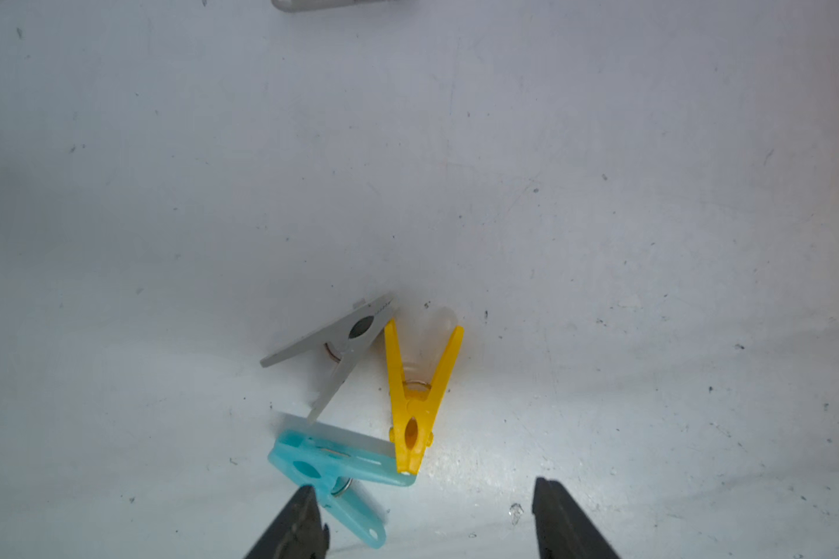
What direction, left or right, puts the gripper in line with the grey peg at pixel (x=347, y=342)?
I'm going with left.
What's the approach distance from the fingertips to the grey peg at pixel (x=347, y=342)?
About 2.4 inches, forward only.
